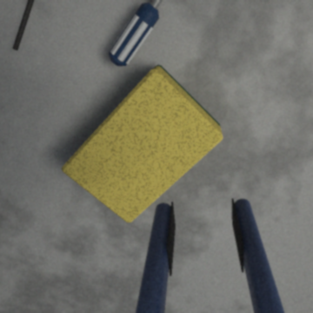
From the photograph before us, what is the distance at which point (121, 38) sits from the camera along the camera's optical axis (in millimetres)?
192

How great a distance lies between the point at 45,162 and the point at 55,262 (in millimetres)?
97

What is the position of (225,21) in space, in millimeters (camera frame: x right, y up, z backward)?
(44, 85, -192)

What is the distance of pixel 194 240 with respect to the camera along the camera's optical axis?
0.258 meters

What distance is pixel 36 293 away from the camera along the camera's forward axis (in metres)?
0.301

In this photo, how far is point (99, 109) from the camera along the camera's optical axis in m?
0.225

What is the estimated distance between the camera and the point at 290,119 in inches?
8.24

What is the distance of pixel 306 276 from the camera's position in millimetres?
259

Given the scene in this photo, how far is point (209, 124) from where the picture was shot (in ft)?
0.628

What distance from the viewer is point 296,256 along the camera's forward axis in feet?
0.828

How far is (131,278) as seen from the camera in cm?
28.2

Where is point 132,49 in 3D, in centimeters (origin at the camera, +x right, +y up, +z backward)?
(-1.4, 6.6, -19.5)

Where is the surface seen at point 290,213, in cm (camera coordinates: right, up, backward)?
(10.7, -4.6, -23.7)
